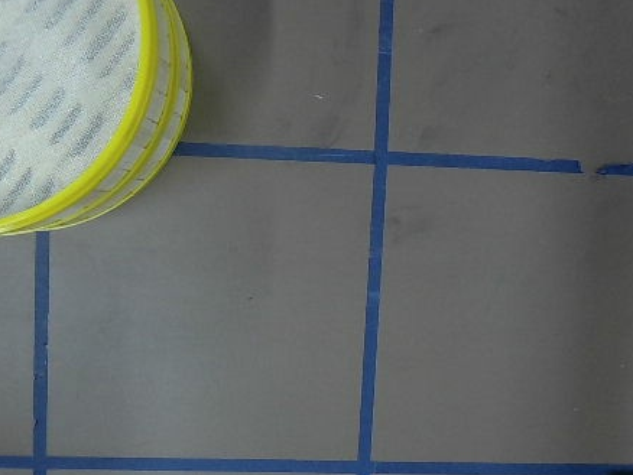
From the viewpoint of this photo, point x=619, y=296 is 50.5 centimetres away.
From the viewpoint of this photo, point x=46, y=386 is 50.4 centimetres away.
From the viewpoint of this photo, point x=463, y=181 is 49.5 centimetres away.
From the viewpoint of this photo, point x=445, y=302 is 50.3 centimetres away.
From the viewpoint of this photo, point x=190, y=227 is 49.5 centimetres away.
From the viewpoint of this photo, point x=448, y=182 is 49.5 centimetres away.
